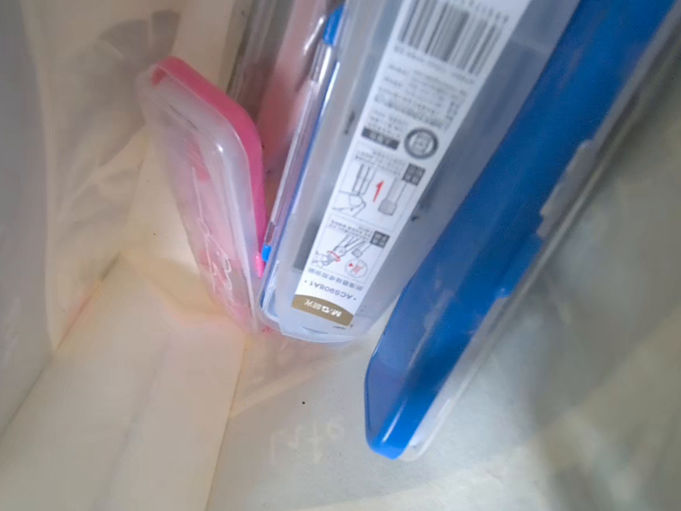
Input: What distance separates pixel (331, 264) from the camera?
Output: 14.6 cm.
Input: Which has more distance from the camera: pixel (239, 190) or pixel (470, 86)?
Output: Pixel (239, 190).
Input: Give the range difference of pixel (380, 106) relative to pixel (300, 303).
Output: -4.9 cm.
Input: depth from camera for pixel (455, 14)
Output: 9.7 cm.
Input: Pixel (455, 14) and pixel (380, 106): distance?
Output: 2.5 cm.
